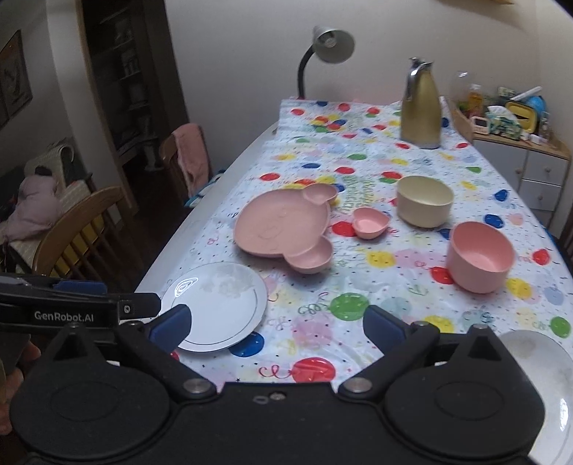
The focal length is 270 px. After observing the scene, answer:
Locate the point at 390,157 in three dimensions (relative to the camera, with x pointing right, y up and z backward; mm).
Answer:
(279, 204, -679)

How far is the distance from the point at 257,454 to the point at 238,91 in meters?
1.325

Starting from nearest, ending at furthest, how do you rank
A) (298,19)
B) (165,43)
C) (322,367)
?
(322,367) < (298,19) < (165,43)

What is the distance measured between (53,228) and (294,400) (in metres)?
0.827

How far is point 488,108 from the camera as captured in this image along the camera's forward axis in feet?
2.528

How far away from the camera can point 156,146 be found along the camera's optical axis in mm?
2791

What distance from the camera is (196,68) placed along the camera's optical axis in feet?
3.587

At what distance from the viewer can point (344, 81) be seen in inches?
40.93

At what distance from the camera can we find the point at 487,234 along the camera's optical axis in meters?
0.338

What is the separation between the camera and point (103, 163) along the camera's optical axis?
67.51 inches

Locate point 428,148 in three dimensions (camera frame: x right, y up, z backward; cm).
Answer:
(43.2, 25.8, -72.5)

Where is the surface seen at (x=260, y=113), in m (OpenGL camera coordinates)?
(-0.118, 0.558, -1.187)

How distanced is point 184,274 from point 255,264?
11.4cm

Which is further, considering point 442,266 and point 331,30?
point 331,30

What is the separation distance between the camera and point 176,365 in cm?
6.1

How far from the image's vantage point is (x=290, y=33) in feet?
3.097

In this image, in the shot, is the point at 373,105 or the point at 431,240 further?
the point at 373,105

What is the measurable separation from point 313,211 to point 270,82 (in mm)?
886

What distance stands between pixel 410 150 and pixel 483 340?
73.7 cm

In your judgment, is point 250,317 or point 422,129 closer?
point 250,317

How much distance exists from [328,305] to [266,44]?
3.728ft

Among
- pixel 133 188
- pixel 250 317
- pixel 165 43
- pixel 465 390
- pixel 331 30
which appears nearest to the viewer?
pixel 465 390

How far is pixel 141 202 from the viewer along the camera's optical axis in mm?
2269
